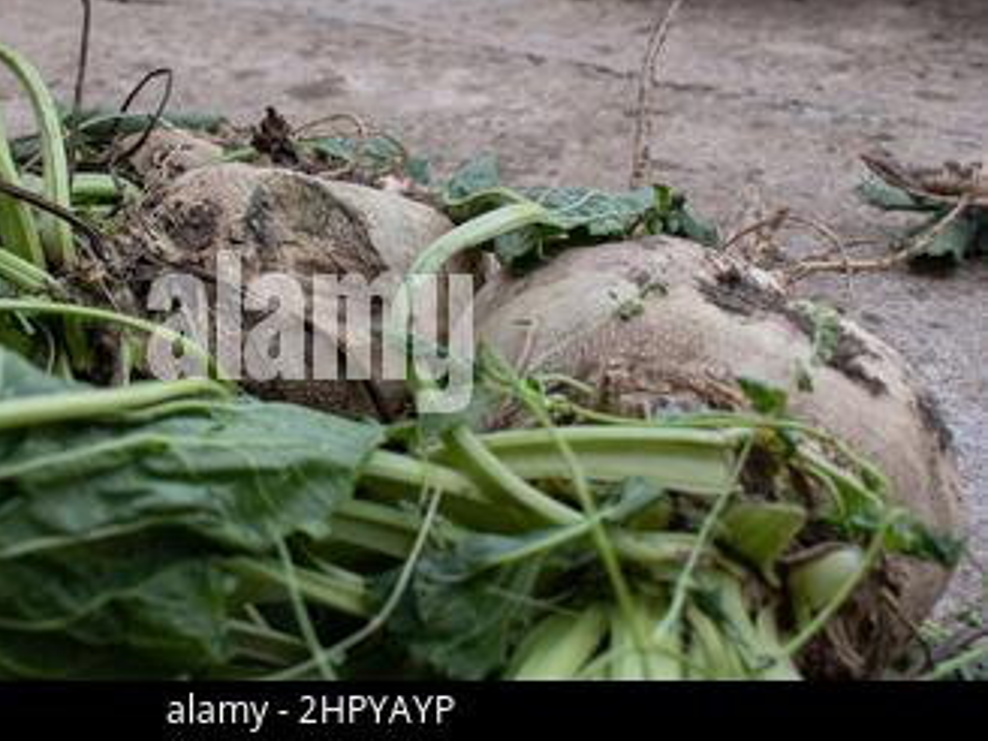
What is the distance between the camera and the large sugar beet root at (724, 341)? 84.7 centimetres.
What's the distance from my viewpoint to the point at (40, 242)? 92.0 centimetres.
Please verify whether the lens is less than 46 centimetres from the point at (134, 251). No.
